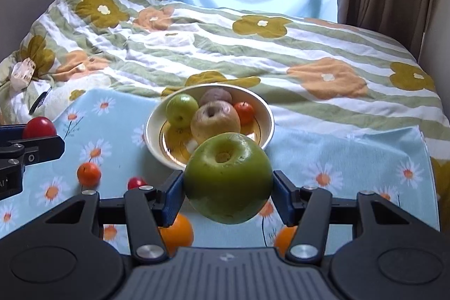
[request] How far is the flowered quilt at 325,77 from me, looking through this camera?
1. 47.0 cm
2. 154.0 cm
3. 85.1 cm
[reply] 3.
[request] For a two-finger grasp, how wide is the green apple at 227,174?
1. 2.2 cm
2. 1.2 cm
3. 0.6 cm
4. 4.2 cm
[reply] 4.
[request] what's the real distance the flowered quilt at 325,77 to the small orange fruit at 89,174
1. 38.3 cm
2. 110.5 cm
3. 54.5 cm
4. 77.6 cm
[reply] 4.
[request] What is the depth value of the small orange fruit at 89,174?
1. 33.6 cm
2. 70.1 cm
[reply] 1.
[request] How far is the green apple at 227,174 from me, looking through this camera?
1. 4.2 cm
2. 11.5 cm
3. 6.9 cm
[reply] 2.
